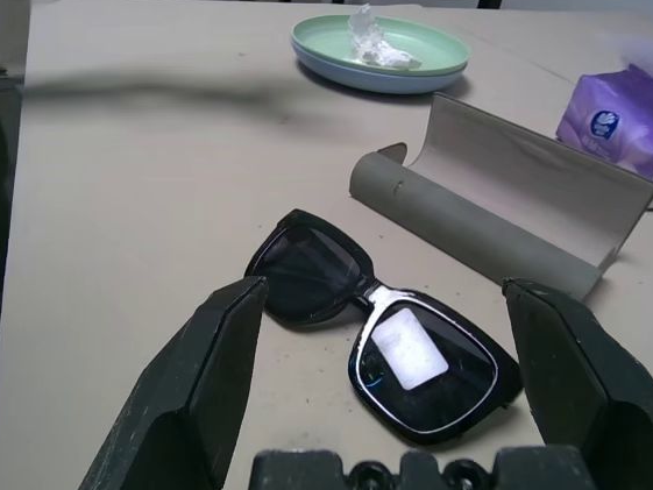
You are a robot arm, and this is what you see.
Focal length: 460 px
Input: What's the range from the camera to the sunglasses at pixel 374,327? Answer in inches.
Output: The distance from the camera to the sunglasses at pixel 374,327 is 7.5 inches.
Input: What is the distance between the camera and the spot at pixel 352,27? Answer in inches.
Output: The depth of the spot at pixel 352,27 is 17.5 inches.
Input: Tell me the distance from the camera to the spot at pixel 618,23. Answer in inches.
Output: The scene depth at the spot at pixel 618,23 is 37.2 inches.
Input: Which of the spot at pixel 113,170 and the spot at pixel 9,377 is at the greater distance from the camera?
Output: Ranking the spot at pixel 113,170 and the spot at pixel 9,377 by depth, the farther comes out as the spot at pixel 113,170.
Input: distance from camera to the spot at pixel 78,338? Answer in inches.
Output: Along the camera's viewing axis, the spot at pixel 78,338 is 7.1 inches out.
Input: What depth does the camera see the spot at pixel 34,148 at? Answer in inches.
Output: The spot at pixel 34,148 is at a depth of 11.3 inches.
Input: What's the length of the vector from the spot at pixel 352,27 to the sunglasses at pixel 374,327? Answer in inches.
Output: distance from the spot at pixel 352,27 to the sunglasses at pixel 374,327 is roughly 13.9 inches
